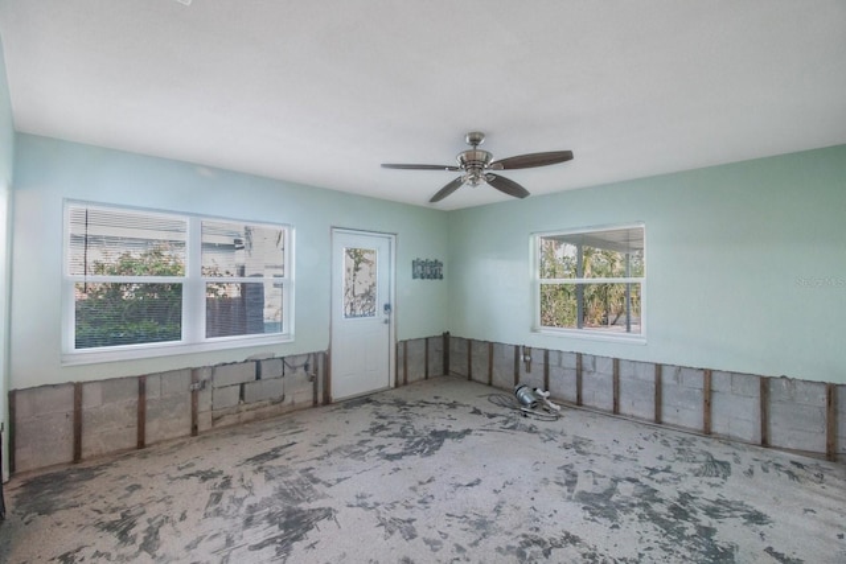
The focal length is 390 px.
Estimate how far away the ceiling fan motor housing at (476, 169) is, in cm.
288.1
